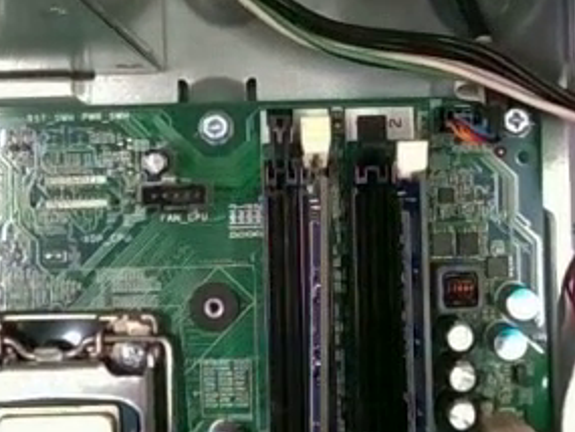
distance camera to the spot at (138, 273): 19.4 cm
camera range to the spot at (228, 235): 19.4 cm
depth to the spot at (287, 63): 20.1 cm
